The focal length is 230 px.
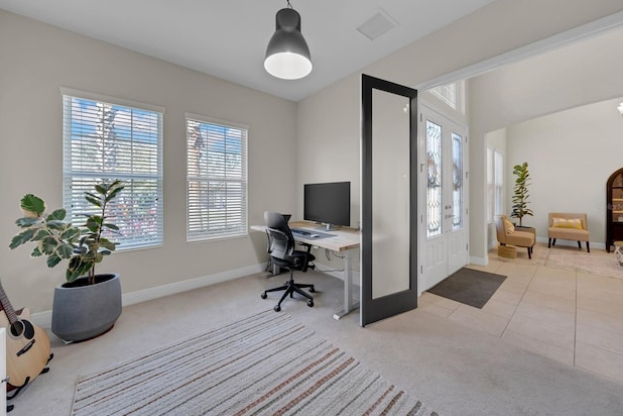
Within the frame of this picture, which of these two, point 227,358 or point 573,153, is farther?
point 573,153

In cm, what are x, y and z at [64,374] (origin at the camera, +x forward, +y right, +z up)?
(164, -176, -118)

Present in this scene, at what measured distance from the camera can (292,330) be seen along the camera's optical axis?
7.13ft

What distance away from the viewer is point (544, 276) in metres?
3.64

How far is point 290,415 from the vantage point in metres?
1.34

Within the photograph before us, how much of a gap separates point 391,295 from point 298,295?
116cm

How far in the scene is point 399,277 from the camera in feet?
8.30

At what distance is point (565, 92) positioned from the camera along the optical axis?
3440 millimetres

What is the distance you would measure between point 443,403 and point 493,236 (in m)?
5.57

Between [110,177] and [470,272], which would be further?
[470,272]

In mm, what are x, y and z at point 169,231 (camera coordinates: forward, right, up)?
(2934, -1808, -299)

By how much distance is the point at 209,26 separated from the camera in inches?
89.2

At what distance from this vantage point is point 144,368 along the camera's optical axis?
1.70 meters

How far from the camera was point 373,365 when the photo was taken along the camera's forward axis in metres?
1.74

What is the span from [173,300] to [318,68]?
3.46 m

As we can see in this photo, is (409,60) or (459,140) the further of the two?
(459,140)

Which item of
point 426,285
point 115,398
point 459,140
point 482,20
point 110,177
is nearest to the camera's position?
point 115,398

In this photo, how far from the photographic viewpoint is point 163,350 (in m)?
1.90

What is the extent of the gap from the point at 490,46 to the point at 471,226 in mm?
3174

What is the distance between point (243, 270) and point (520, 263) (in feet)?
16.5

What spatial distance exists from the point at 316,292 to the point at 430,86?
9.02ft

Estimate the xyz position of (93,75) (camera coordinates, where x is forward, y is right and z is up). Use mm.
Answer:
(2422, -2316, 1409)

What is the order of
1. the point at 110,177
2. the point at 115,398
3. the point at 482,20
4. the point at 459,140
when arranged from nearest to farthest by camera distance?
the point at 115,398 < the point at 482,20 < the point at 110,177 < the point at 459,140
